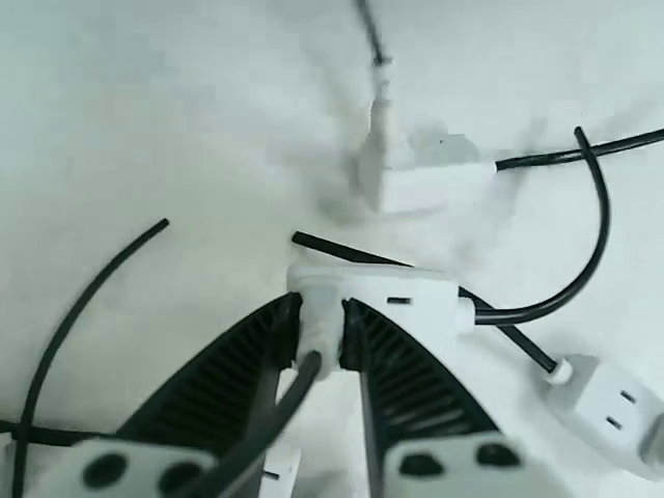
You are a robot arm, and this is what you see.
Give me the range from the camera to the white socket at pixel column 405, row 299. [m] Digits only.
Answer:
0.147
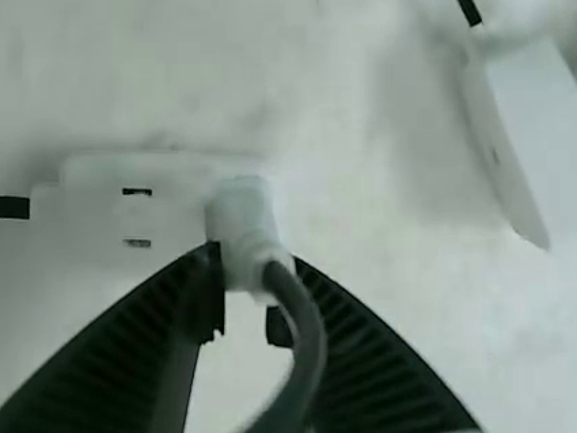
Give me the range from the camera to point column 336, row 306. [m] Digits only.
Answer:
0.114
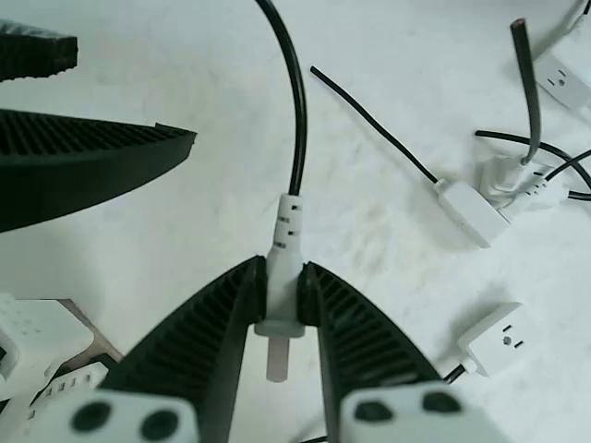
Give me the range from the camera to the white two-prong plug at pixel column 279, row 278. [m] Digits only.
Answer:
0.132
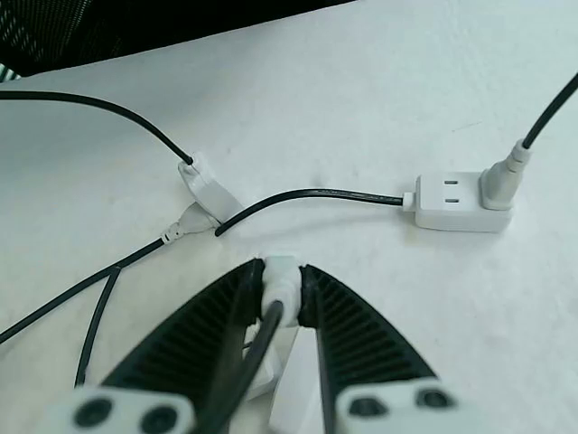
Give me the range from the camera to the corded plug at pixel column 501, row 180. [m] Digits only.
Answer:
0.207
